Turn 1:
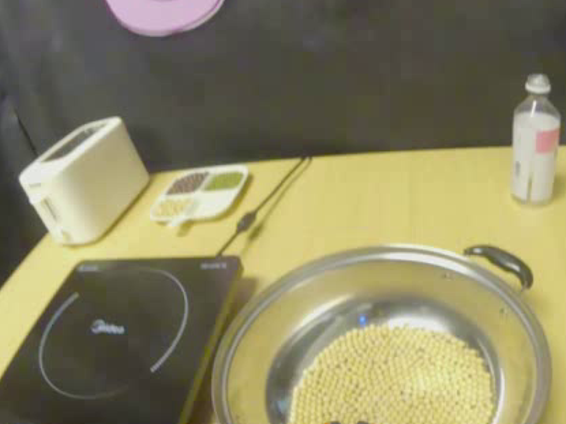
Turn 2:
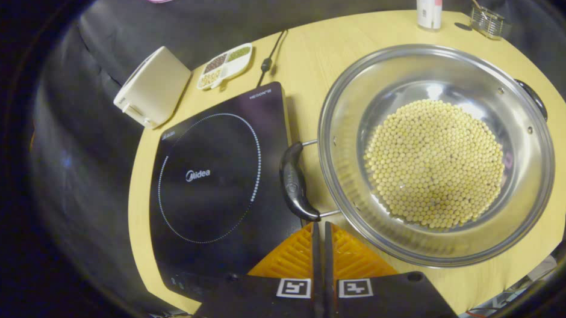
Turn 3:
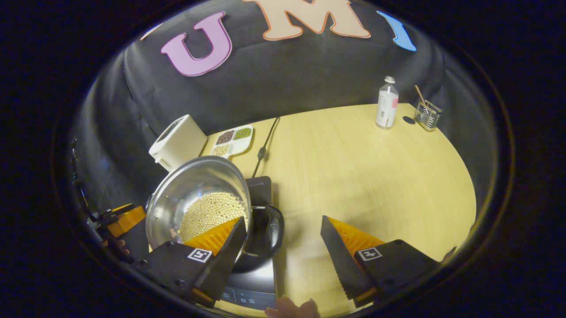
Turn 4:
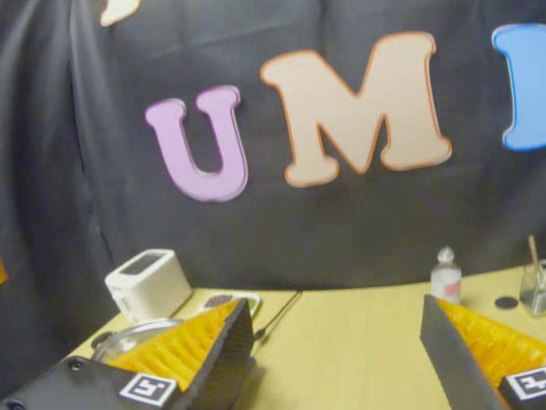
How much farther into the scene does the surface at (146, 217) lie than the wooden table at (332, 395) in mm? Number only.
431
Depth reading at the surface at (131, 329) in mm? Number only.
558
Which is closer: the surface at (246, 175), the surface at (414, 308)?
surface at (414, 308)
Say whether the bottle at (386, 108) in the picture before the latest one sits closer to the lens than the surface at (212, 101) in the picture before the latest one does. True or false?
True
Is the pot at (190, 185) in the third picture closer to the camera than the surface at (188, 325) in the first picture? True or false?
True
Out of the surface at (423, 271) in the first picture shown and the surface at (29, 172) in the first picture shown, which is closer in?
surface at (423, 271) in the first picture shown
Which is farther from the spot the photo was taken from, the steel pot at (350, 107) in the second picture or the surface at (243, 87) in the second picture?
surface at (243, 87) in the second picture
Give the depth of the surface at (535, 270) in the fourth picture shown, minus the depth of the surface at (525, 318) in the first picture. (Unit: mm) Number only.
201
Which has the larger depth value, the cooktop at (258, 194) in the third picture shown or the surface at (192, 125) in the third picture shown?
surface at (192, 125) in the third picture shown
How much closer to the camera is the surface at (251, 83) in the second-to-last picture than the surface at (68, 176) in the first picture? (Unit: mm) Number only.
230
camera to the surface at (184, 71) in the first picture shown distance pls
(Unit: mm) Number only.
711
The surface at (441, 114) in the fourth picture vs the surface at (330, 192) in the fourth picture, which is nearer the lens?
surface at (441, 114) in the fourth picture
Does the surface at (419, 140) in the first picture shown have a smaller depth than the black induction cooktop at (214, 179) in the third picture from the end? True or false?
False
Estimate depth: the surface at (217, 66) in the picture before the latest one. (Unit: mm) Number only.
318
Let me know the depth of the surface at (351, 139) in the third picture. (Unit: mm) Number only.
370
